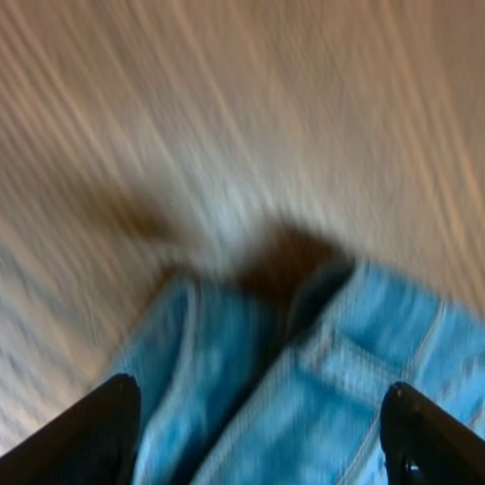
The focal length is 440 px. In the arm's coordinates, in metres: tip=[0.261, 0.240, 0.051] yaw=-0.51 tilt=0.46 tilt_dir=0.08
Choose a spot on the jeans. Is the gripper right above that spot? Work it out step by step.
Jeans: at (264, 390)
Going straight down, the gripper lands at: (191, 306)
Offset right in the picture ≈ 0.027 m
Offset up in the picture ≈ -0.036 m
Picture right, in the arm's axes = (cos(yaw), sin(yaw)) = (cos(-0.51), sin(-0.51)) = (0.873, -0.488)
Picture up, in the arm's axes = (-sin(yaw), cos(yaw)) = (0.488, 0.873)
Move = offset right × picture right + offset up × picture up = 0.027 × (0.873, -0.488) + (-0.036) × (0.488, 0.873) = (0.006, -0.045) m
Target = tip + move = (0.261, 0.240) + (0.006, -0.045) = (0.267, 0.195) m
Distance to move = √(0.006² + (-0.045)²) = 0.045 m
Lined up (within 0.02 m)? 0.045 ≥ 0.02, so no
